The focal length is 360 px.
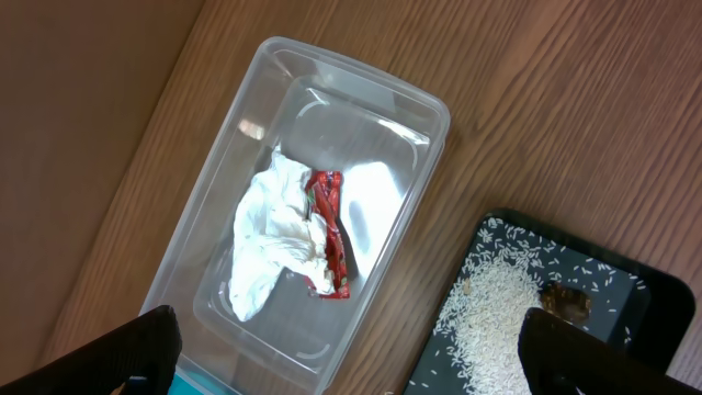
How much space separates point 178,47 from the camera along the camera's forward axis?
0.452 metres

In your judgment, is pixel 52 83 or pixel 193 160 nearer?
pixel 52 83

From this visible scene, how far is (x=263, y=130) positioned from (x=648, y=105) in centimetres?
39.5

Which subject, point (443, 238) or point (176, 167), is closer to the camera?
point (443, 238)

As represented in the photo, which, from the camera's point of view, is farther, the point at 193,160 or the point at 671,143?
the point at 193,160

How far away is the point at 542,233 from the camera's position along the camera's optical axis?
352mm

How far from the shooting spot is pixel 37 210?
1.279 ft

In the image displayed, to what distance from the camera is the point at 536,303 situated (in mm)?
352

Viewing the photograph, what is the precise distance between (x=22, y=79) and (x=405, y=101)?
34.9 cm

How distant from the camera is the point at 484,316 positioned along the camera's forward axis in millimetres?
363

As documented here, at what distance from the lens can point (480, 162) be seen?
374 mm

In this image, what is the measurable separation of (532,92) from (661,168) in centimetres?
13.9

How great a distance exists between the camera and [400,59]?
1.300 feet

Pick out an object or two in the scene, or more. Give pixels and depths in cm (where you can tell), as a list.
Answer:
- brown scrap (565, 298): 33.9 cm
- red wrapper (332, 229): 37.3 cm
- clear tub (427, 110)
- black tray (647, 286): 33.1 cm

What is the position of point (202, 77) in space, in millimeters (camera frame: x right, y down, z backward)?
(-185, -151, -450)

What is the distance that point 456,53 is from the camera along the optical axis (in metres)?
0.384

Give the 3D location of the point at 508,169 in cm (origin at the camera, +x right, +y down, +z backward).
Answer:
(16.6, -2.8, -36.8)

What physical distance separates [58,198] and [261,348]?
0.955ft
